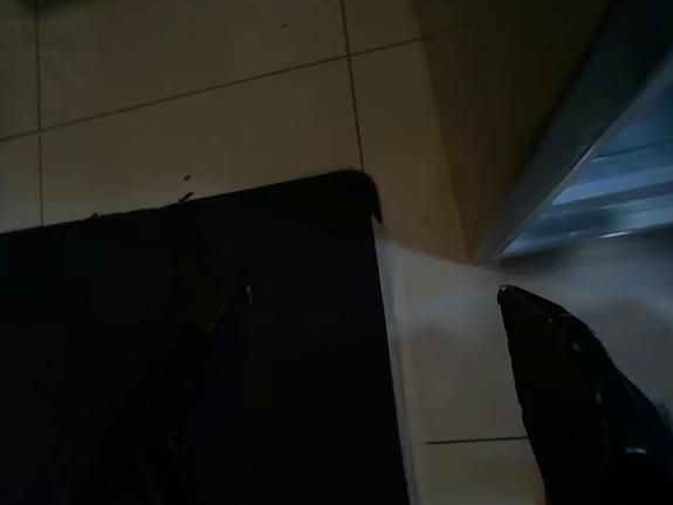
| measured depth of the spot at pixel <402, 488> | 60.3 centimetres |
| closest between the spot at pixel <391, 449> and the spot at pixel <260, 35> | the spot at pixel <391, 449> |
| the spot at pixel <351, 348> ↔ the spot at pixel <391, 449> distance | 13.9 centimetres |
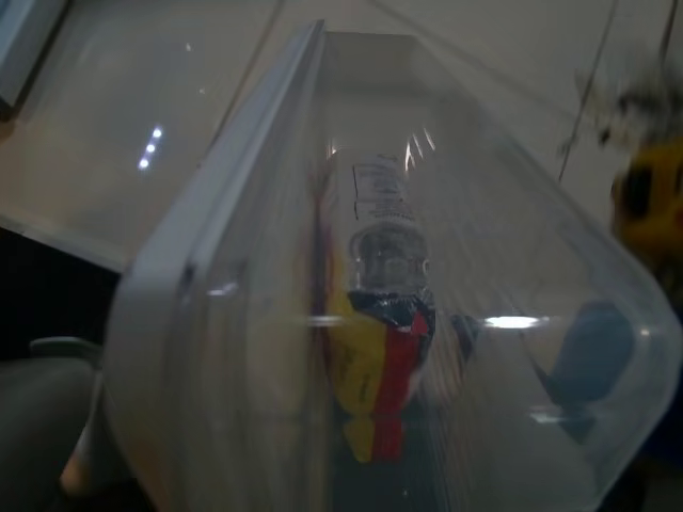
| measured depth of the packet @ <378, 373> | 18.5 centimetres |
| closest between the spot at pixel <95, 116> and the spot at pixel <594, 96> | the spot at pixel <95, 116> |
| the spot at pixel <673, 111> ↔ the spot at pixel <102, 106> distance | 101.2 centimetres |
